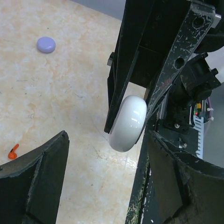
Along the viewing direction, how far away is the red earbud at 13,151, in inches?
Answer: 14.1 inches.
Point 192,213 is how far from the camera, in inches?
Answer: 2.8 inches.
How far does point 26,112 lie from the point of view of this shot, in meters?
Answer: 0.410 meters.
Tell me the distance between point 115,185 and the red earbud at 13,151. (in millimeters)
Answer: 221 millimeters.
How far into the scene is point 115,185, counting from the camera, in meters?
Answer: 0.386 meters.
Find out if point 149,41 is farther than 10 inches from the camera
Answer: Nope.
